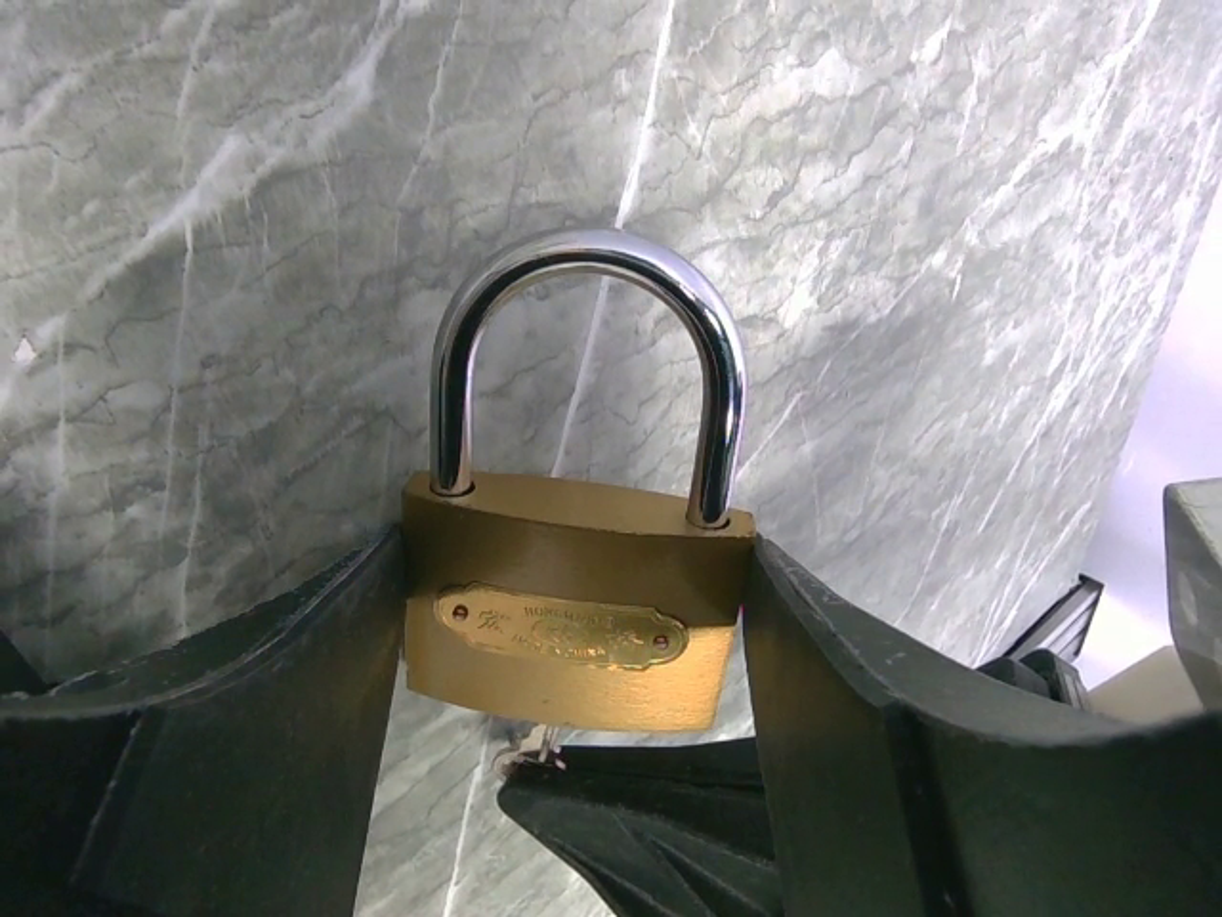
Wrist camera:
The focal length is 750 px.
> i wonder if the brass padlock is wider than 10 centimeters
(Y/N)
N
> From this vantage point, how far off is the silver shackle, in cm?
Depth: 11.5 centimeters.
